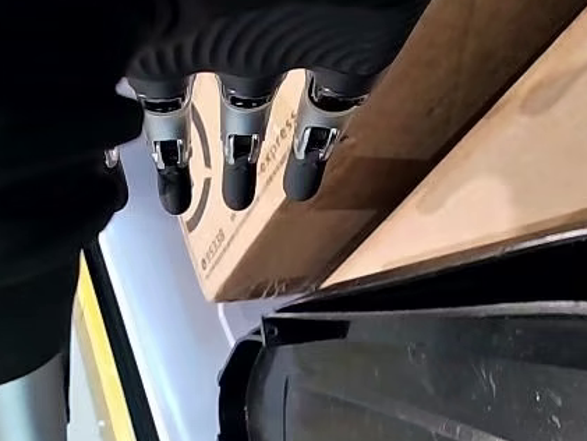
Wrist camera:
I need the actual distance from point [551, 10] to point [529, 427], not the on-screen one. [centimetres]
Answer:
16.8 centimetres
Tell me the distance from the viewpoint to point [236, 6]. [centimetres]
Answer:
6.9 centimetres
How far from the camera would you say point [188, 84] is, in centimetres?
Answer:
13.5 centimetres
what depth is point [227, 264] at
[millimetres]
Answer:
314 millimetres
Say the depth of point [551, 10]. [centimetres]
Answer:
21.4 centimetres
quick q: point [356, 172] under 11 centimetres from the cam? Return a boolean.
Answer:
false
